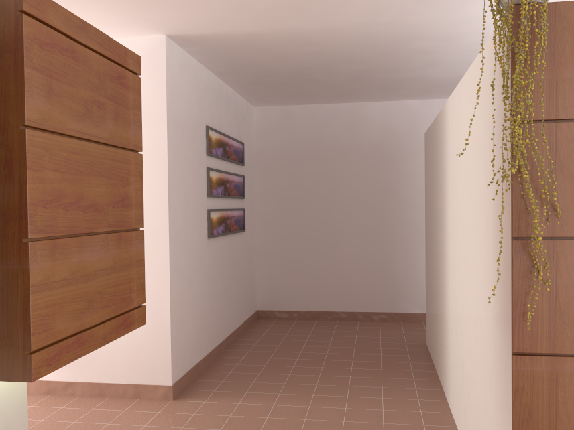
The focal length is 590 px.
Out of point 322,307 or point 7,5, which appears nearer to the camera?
point 7,5

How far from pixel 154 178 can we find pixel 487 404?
254cm

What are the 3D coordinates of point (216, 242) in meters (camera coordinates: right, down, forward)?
(-0.63, 0.24, 5.25)

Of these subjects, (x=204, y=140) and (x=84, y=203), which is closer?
(x=84, y=203)

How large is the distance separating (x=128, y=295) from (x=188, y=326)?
2025mm

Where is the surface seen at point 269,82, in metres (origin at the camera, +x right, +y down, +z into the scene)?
(-0.17, -1.25, 5.61)

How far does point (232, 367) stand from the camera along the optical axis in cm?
488

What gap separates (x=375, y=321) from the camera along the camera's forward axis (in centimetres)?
676

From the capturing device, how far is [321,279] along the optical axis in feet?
22.7

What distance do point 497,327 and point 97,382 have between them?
291 cm

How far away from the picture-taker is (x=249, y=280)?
6592mm

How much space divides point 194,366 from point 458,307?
2.13 meters

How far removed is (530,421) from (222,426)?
200 centimetres

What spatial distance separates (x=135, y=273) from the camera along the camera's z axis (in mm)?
2542

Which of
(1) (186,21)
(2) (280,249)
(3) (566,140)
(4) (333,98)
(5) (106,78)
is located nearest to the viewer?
(3) (566,140)

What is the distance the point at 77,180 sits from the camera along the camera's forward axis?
6.75 feet

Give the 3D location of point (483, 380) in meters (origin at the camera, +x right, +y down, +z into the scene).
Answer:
(0.87, 0.74, 2.65)

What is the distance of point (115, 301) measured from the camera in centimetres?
235

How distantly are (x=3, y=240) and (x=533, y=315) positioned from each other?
175cm

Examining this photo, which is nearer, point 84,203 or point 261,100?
point 84,203

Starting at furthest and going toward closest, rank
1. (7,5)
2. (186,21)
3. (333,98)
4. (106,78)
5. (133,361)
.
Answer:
(333,98), (133,361), (186,21), (106,78), (7,5)

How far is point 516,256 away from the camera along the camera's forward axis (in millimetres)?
2068

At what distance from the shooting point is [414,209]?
6.74 metres
